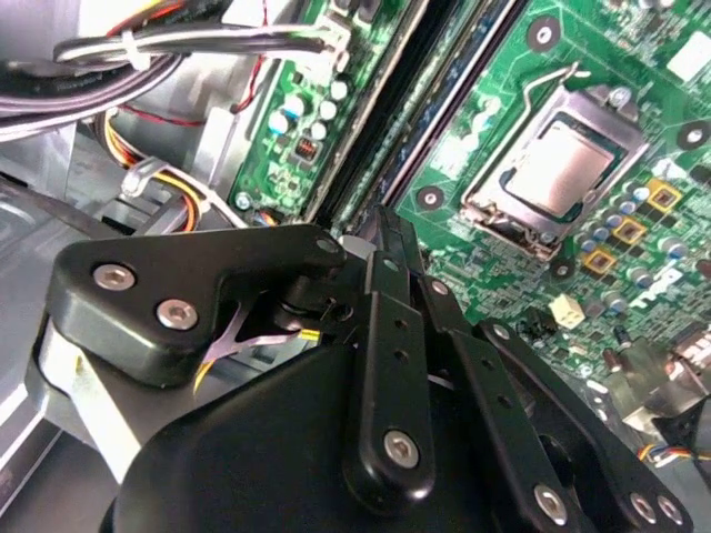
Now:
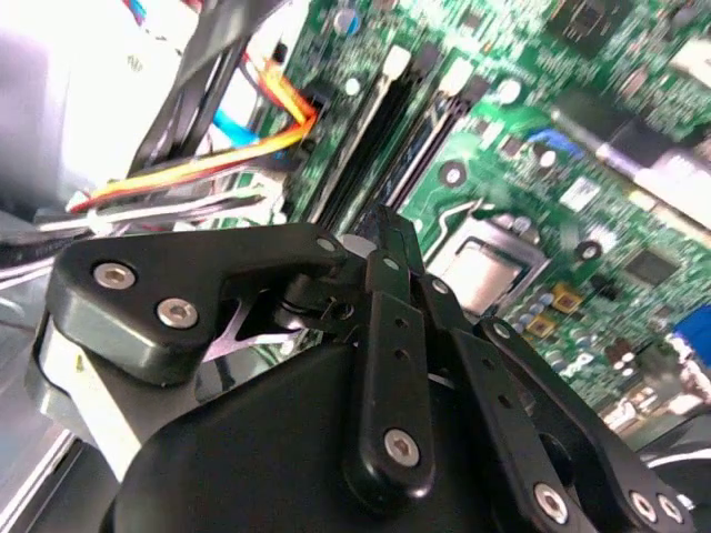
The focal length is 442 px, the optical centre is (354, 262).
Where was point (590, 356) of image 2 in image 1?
[678, 273]
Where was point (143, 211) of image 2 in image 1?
[192, 34]
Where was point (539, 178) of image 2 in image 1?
[647, 35]
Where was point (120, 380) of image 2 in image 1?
on the gripper
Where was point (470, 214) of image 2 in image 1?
[561, 84]
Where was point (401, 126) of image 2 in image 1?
out of view
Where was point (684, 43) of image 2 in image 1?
out of view
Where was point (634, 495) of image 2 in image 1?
on the gripper
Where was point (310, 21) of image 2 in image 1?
out of view
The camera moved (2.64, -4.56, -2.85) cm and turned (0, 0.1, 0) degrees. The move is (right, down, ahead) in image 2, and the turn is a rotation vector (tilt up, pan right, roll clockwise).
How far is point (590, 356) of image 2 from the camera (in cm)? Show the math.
Same point in image 1: (678, 273)
Lens distortion: small
Corrected for the turn = (678, 273) rotated by (0, -0.1, 0) degrees = (677, 273)
Disparity in x = 677 − 590 = 87 px
Pixels from centre = 677 − 354 = 323 px
Depth = (focal length × move right − pixels from centre × move ahead) ÷ disparity = (442 × 2.64 − 323 × (-2.85)) ÷ 87 = (1166.88 − (-920.55)) ÷ 87 = 2087.43 ÷ 87 = 24.0 cm
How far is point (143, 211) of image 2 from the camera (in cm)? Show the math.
Same point in image 1: (192, 34)
Lens distortion: small
Corrected for the turn = (192, 34) rotated by (0, -0.1, 0) degrees = (191, 34)
Disparity in y = 34 − 211 = -177 px
Pixels from centre = 34 − 262 = -228 px
Depth = (focal length × move down − pixels from centre × move ahead) ÷ disparity = (442 × (-4.56) − (-228) × (-2.85)) ÷ (-177) = (-2015.52 − 649.8) ÷ (-177) = -2665.32 ÷ (-177) = 15.1 cm
